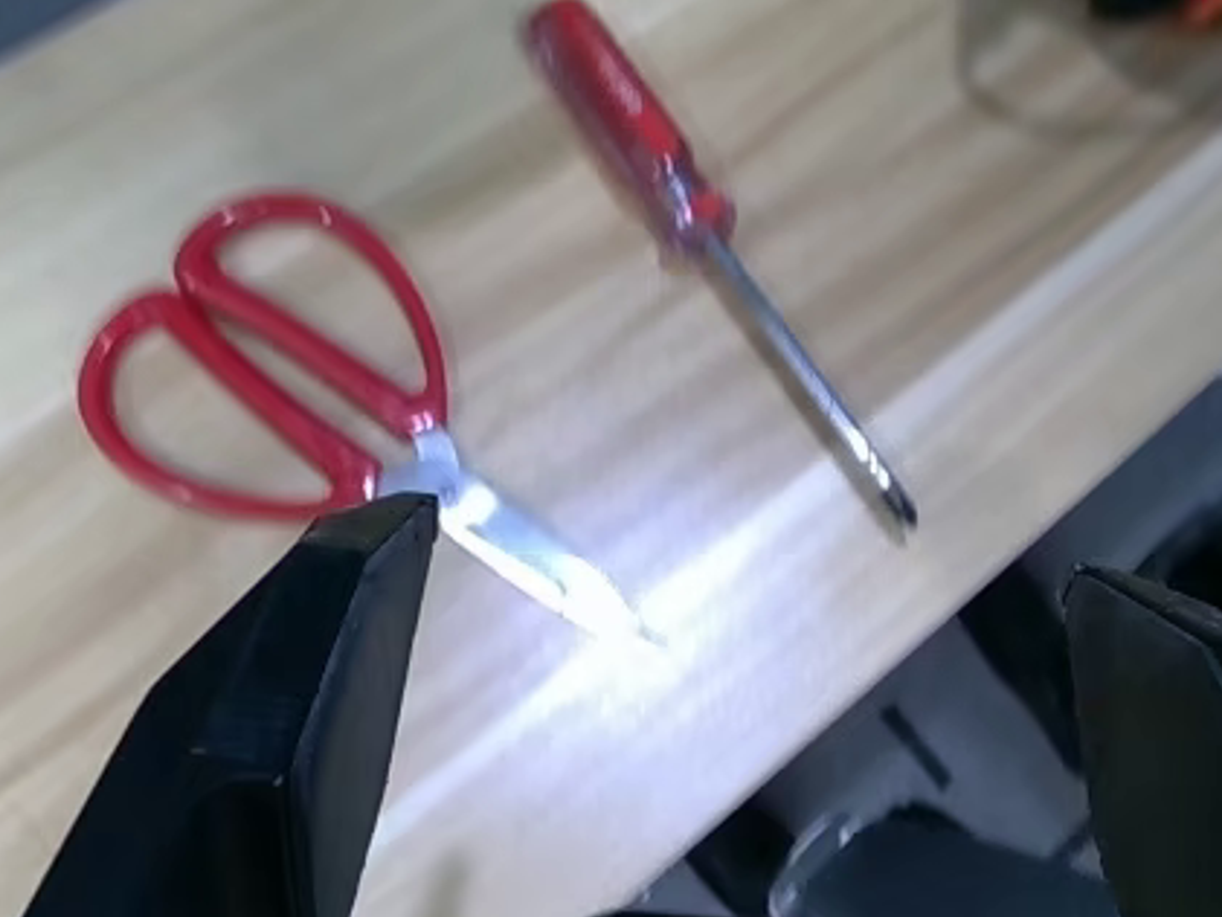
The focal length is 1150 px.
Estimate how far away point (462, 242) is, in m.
0.328
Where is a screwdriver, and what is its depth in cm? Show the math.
Position in the image: (622, 117)
Opposite edges: (541, 6), (912, 525)
Span in pixels = sqrt((912 - 541)^2 + (525 - 6)^2) = 638 px
Physical span: about 18.2 cm
Depth = focal length * physical span / span in pixels = 1150 * 18.2 / 638 = 32.8 cm
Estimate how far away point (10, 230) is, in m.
0.326
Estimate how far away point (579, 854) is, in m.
0.273
